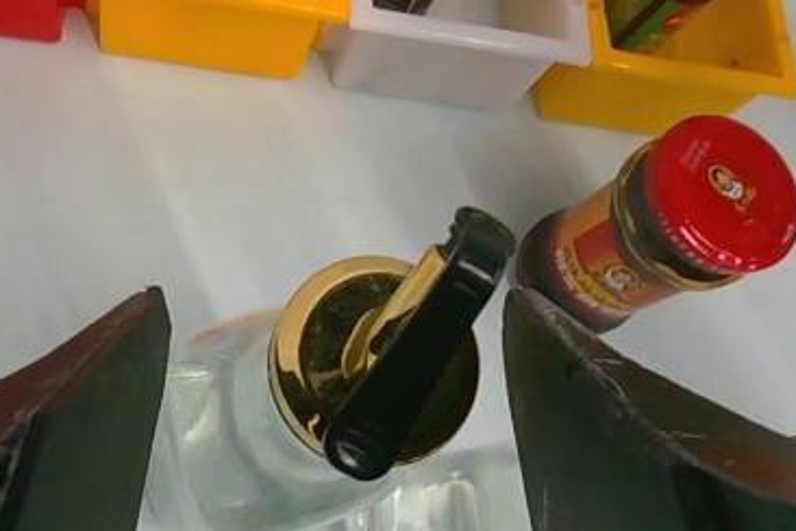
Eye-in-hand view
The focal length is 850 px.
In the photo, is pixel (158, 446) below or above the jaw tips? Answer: In the photo, pixel (158, 446) is below the jaw tips.
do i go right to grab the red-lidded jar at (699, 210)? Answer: Yes
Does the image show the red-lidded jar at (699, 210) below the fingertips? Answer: No.
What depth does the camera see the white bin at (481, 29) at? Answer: I'd say 396 millimetres.
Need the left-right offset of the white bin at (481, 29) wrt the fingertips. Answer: Probably 68 millimetres right.
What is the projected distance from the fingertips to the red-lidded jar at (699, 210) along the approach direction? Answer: 123 millimetres along the approach axis.
